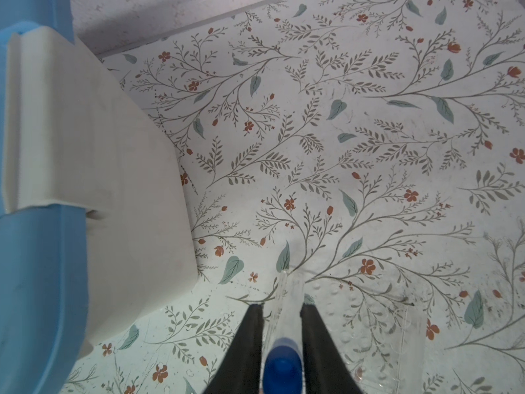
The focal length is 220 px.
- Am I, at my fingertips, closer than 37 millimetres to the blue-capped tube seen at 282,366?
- Yep.
